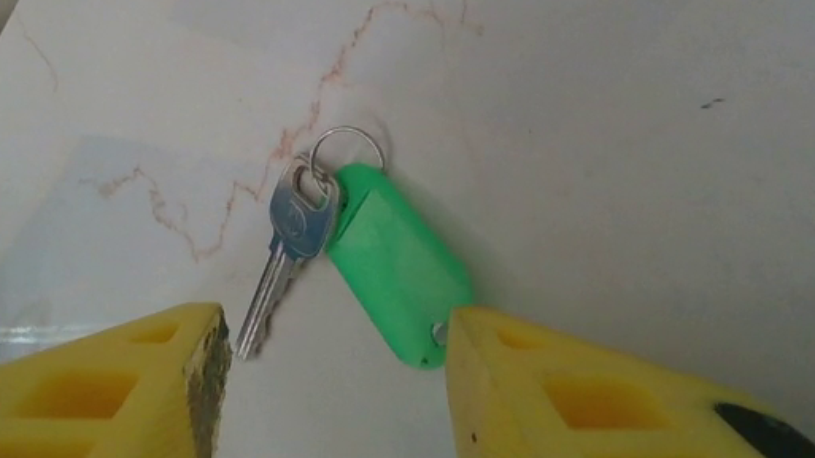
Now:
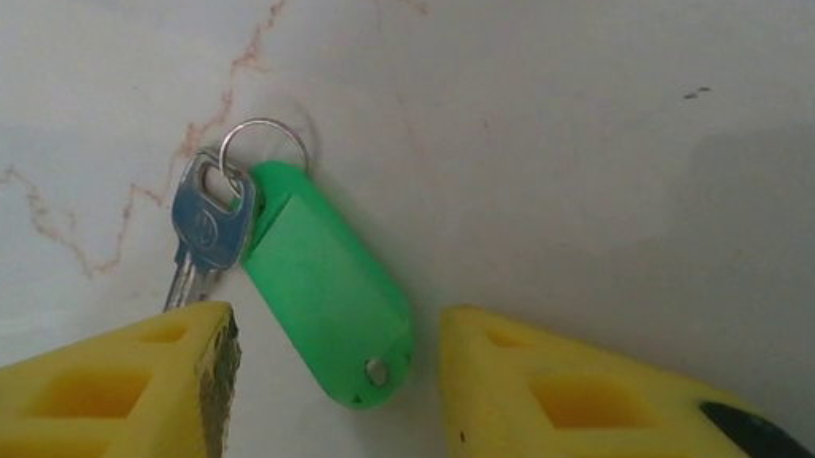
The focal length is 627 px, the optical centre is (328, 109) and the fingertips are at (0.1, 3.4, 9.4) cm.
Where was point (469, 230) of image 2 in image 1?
[515, 220]
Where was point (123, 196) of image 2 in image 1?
[227, 191]
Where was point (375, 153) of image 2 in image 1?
[439, 155]
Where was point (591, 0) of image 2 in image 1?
[623, 23]
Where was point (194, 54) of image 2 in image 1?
[290, 72]
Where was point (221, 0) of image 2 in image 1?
[314, 26]
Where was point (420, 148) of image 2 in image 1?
[476, 151]
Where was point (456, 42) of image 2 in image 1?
[507, 59]
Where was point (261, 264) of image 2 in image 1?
[343, 252]
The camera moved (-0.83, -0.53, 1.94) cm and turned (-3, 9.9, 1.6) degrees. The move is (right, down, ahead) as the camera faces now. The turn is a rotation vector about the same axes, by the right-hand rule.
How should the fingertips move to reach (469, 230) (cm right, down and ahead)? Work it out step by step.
In image 1: (515, 220)
Lens distortion: small
With the camera's turn undone = (515, 220) rotated by (3, -9.9, -1.6) degrees = (403, 179)
Shift in x = 403 − 469 = -66 px
Pixels from centre = 403 − 328 = 75 px
Depth = (focal length × move right − pixels from centre × move ahead) ÷ shift = (627 × (-0.83) − 75 × 1.94) ÷ (-66) = (-520.41 − 145.5) ÷ (-66) = -665.91 ÷ (-66) = 10.1 cm
Right of the camera = (x − centre x) × depth ÷ focal length = (469 − 328) × 10.1 ÷ 627 = 2.3 cm
Down from the camera = (y − centre y) × depth ÷ focal length = (230 − 109) × 10.1 ÷ 627 = 1.9 cm
Offset = (right, down, depth) − fingertips = (2.3, 1.9, 10.1) − (0.1, 3.4, 9.4) = (2.2, -1.5, 0.7) cm
Between the fingers? maybe
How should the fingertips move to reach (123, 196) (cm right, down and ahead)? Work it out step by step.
In image 1: (227, 191)
Lens distortion: small
With the camera's turn undone = (227, 191) rotated by (3, -9.9, -1.6) degrees = (114, 165)
Shift in y = 165 − 196 = -31 px
Pixels from centre = 165 − 109 = 56 px
Depth = (focal length × move down − pixels from centre × move ahead) ÷ shift = (627 × (-0.53) − 56 × 1.94) ÷ (-31) = (-332.31 − 108.64) ÷ (-31) = -440.95 ÷ (-31) = 14.2 cm
Right of the camera = (x − centre x) × depth ÷ focal length = (123 − 328) × 14.2 ÷ 627 = -4.6 cm
Down from the camera = (y − centre y) × depth ÷ focal length = (196 − 109) × 14.2 ÷ 627 = 2.0 cm
Offset = (right, down, depth) − fingertips = (-4.6, 2.0, 14.2) − (0.1, 3.4, 9.4) = (-4.7, -1.4, 4.8) cm
Between the fingers? no
